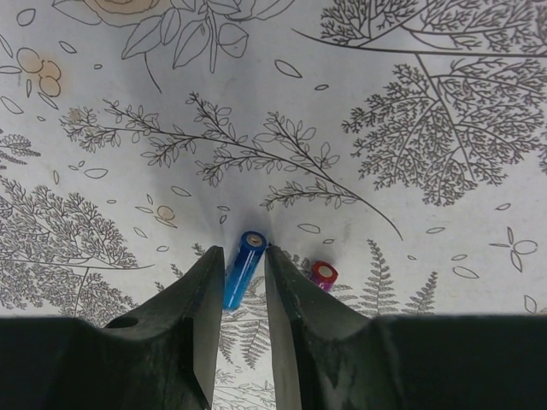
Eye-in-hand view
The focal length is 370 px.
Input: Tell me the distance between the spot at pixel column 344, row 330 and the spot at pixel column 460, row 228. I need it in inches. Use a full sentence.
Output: Measured in 3D, the distance from the spot at pixel column 344, row 330 to the spot at pixel column 460, row 228 is 3.2 in.
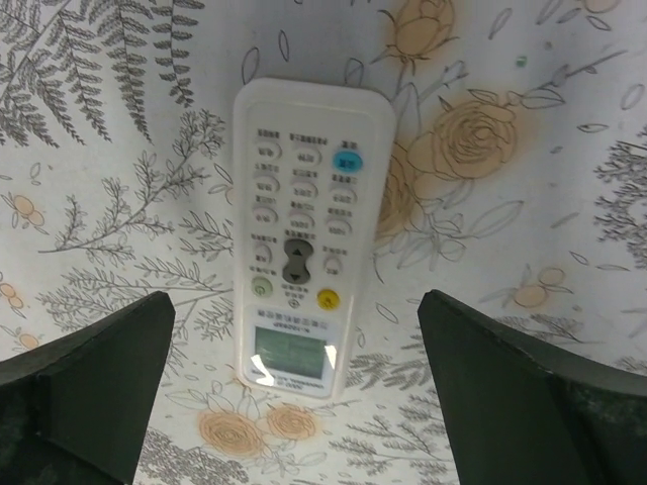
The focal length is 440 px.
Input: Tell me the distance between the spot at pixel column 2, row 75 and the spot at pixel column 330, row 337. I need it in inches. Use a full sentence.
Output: Measured in 3D, the distance from the spot at pixel column 2, row 75 to the spot at pixel column 330, row 337 is 6.4 in.
